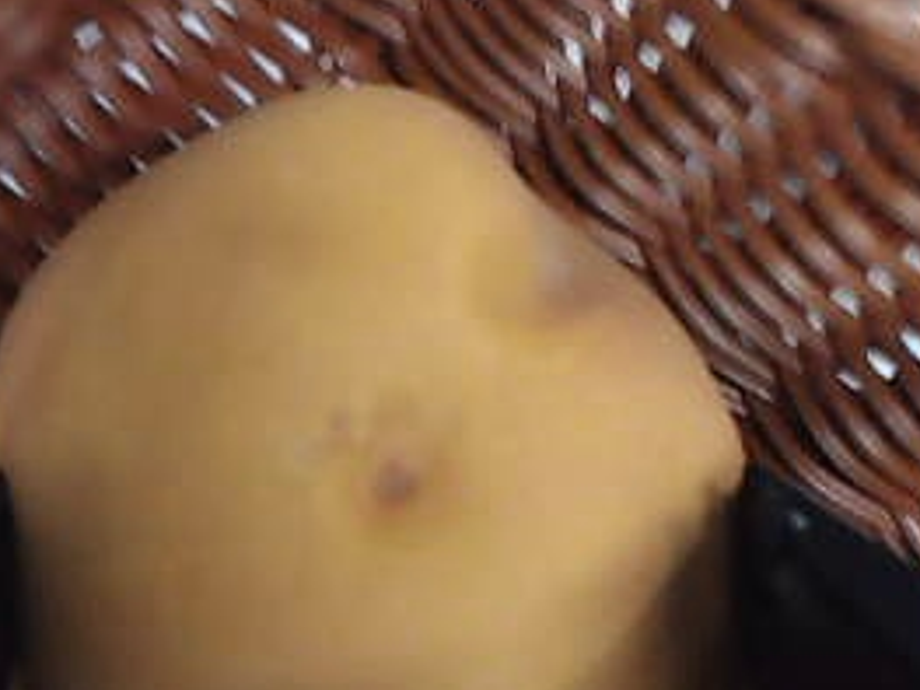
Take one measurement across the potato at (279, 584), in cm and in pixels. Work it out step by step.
Actual span ≈ 5.3 cm
Endpoints: (23, 603), (721, 554)
Span in the image = √((721 − 23)² + (603 − 554)²) = 700 px
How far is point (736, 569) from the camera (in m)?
0.125
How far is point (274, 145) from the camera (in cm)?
12.7
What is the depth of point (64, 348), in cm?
12.2
